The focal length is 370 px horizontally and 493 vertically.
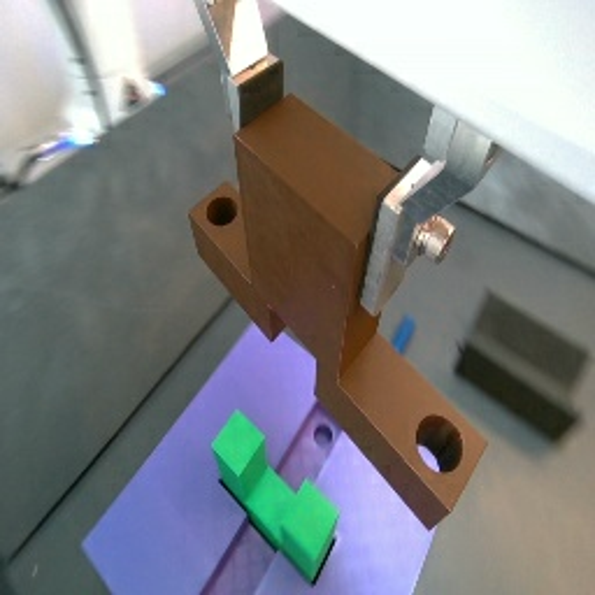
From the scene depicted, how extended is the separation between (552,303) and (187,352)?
484 millimetres

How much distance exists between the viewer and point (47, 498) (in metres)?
0.359

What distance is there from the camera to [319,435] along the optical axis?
372 millimetres

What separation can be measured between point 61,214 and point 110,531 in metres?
0.232

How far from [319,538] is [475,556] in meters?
0.187

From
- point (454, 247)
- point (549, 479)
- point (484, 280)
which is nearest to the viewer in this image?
point (549, 479)

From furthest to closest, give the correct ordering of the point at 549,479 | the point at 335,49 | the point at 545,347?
the point at 335,49 > the point at 545,347 > the point at 549,479

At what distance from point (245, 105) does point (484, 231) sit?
0.519 meters

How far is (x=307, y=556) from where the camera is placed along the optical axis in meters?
0.245

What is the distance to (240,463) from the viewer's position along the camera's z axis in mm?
276

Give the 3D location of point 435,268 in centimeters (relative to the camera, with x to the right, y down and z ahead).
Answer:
(20.7, -3.4, 51.9)

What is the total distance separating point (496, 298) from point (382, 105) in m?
0.332

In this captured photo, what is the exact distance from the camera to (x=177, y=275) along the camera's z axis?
0.445 m

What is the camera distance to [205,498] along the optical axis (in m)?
0.316

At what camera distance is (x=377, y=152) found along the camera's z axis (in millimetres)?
645

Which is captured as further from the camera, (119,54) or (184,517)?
(119,54)

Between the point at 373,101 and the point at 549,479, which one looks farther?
the point at 373,101

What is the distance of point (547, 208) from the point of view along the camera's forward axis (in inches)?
20.78

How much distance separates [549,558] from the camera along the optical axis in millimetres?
336

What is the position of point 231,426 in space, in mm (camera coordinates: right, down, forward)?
(-47, 76, 291)

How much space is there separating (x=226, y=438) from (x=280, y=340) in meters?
0.126

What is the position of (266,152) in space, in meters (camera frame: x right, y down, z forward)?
(-0.009, -0.043, 0.141)

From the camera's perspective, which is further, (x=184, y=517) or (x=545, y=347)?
(x=545, y=347)
